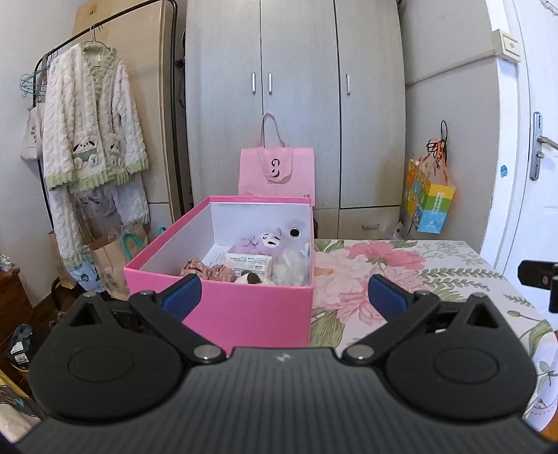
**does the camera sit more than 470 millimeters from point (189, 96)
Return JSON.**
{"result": true}

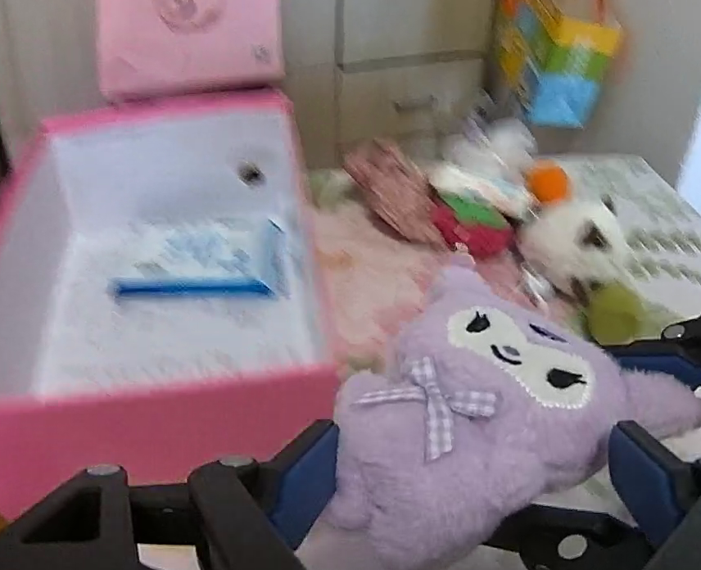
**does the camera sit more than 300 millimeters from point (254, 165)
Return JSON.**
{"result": true}

